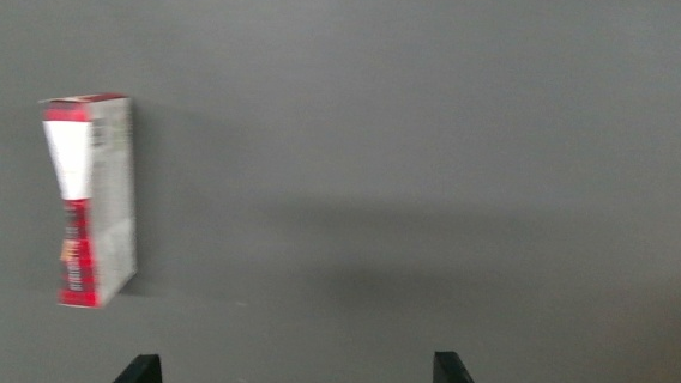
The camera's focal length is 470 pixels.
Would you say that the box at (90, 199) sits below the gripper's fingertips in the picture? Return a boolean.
False
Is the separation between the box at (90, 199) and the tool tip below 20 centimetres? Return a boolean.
False
